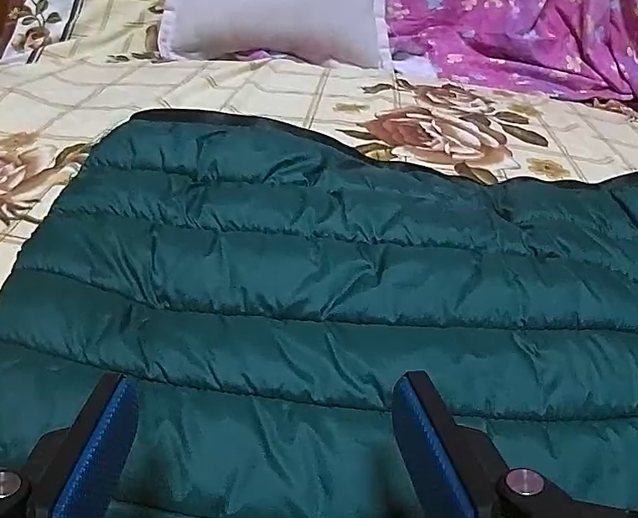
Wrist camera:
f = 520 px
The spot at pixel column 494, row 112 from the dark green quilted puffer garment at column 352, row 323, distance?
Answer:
22.5 inches
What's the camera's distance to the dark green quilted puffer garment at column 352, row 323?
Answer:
7.6 inches
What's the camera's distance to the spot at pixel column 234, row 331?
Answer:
7.3 inches
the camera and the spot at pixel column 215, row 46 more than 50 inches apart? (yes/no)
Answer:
no
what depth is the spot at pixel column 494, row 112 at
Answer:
26.2 inches
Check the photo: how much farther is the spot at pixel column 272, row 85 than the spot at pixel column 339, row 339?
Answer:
18.9 inches
